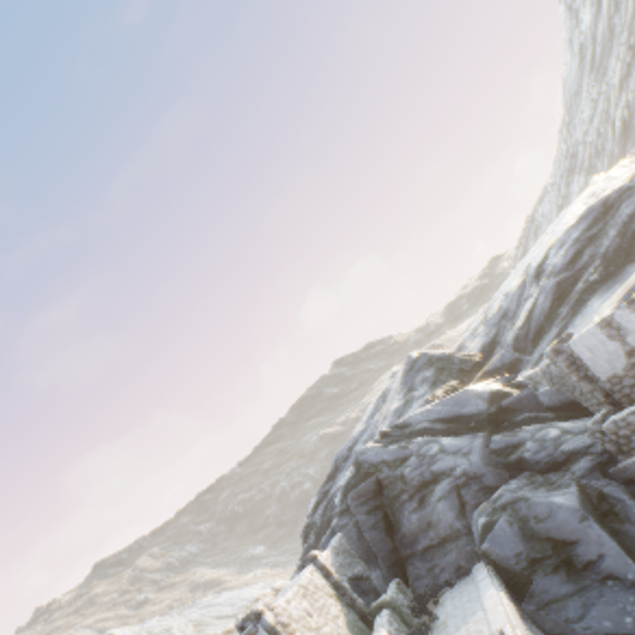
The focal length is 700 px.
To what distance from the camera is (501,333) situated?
32202 mm

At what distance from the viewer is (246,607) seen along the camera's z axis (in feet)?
80.4

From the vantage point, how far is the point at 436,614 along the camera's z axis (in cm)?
1738

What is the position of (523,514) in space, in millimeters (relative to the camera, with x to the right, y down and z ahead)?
(5115, 5187, 18480)

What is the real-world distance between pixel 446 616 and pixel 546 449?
5.46 m

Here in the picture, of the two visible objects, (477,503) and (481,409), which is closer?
(477,503)

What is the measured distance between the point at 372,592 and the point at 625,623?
6.55m

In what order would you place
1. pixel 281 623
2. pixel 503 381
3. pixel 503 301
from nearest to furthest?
pixel 281 623 → pixel 503 381 → pixel 503 301

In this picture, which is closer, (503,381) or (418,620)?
(418,620)

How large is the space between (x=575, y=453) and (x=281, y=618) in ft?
32.5

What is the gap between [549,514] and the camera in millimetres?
18107

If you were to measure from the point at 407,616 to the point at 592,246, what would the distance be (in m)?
17.7

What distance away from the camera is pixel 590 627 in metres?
16.6

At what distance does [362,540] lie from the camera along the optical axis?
2358 cm

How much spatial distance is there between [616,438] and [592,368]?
184cm

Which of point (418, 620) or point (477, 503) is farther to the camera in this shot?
point (477, 503)

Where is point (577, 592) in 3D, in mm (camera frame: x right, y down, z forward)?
(6067, 6702, 17195)

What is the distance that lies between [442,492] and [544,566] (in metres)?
3.38

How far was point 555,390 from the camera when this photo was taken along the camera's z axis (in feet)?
73.0

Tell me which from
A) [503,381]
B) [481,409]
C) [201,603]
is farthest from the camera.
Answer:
[201,603]

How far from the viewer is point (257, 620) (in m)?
12.5

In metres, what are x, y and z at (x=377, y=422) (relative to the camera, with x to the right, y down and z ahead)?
(2.35, 4.71, 30.25)

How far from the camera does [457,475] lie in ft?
66.2
